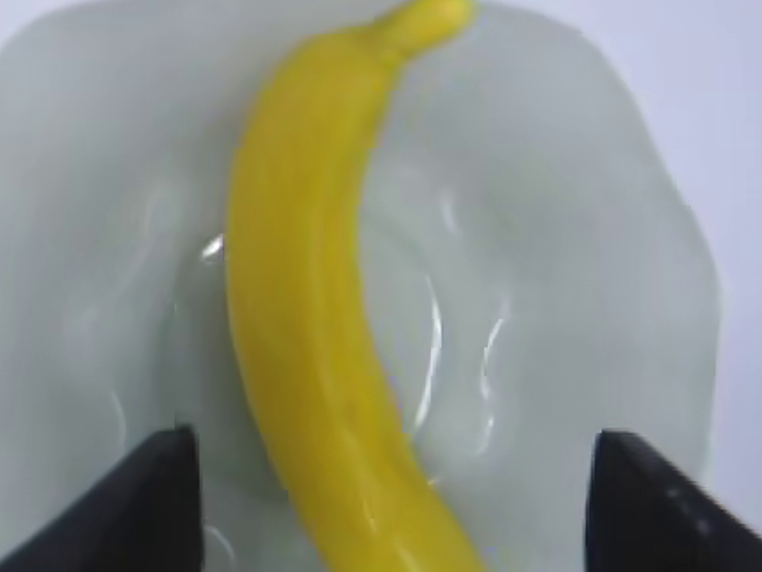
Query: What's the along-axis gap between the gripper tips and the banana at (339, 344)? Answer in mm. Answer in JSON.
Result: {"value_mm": 117}
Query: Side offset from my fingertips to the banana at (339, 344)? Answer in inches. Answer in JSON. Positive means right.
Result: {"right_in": -0.5}
